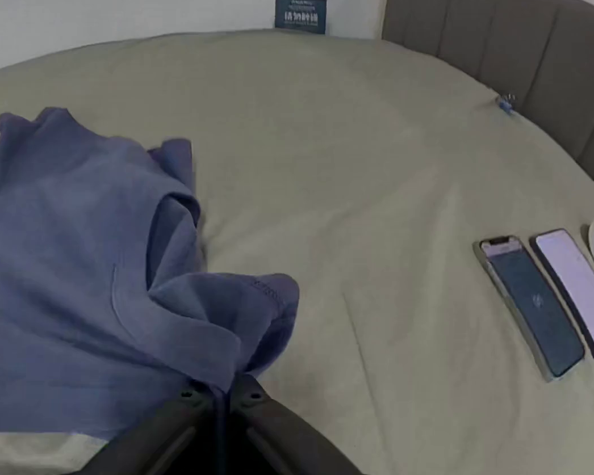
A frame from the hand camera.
<question>Is the camera more than 20cm away from the surface at <312, 162>? (Y/N)</question>
<answer>Y</answer>
<question>How far does the surface at <151, 429> lie from the point of view of this shot in centimetres? Leave out the unit.</question>
<answer>7</answer>
<question>Checking: how far is the surface at <129, 58> from my camera right now in centimetres? Leave out the unit.</question>
<answer>56</answer>
<question>Need to know the nearer one: the surface at <415, 133> or the surface at <204, 179>.</question>
<answer>surface at <204, 179></answer>
<question>Camera distance of the surface at <274, 182> in centimetres? Leave out the unit.</question>
<answer>29</answer>
<question>What's the range from the camera to the surface at <180, 433> in centimetres? Leave out the unit.</question>
<answer>7</answer>
<question>How far is the surface at <204, 179> from the surface at <180, 433> in centimetres? Leave out the unit.</question>
<answer>24</answer>
